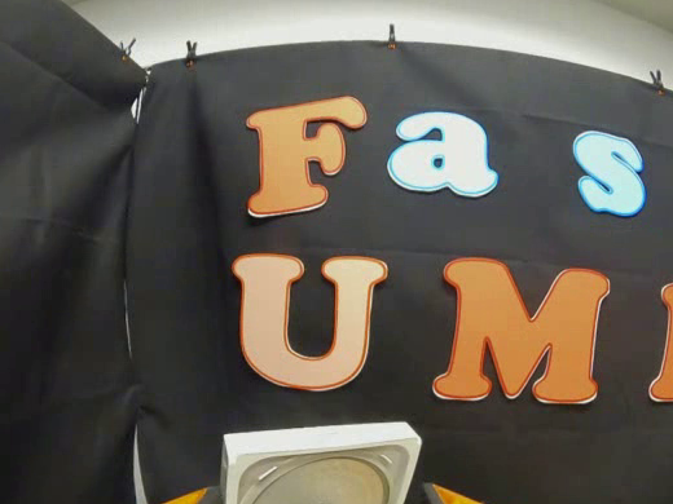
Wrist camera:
Can you tell me which is farther away, the point at 346,476 or the point at 79,186? The point at 79,186.
how far away is the point at 157,210 from the camera in this shot 94.9 centimeters.
Can you measure the point at 373,157 to the point at 157,210? 53.1 centimeters.
